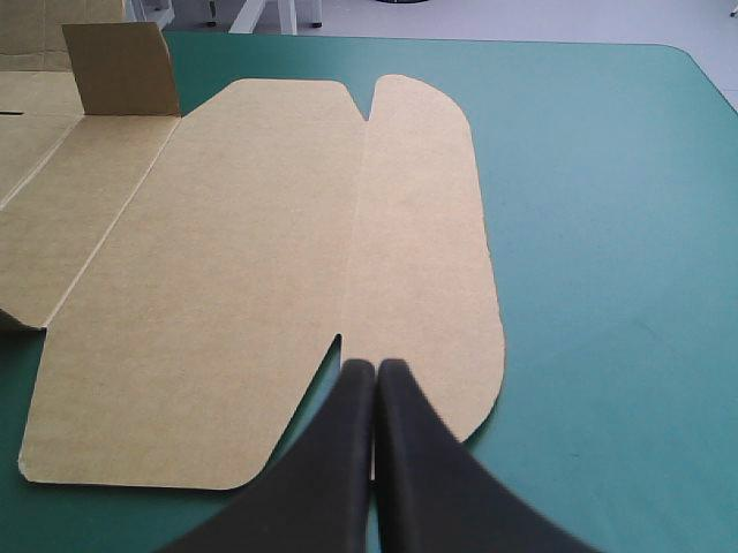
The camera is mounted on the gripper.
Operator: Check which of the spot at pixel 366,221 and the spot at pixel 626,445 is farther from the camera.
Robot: The spot at pixel 366,221
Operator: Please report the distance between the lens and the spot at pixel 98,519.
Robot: 266 mm
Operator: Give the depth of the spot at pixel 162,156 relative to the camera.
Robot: 497 mm
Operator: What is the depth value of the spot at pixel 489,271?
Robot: 395 mm
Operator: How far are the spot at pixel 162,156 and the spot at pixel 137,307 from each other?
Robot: 182 mm
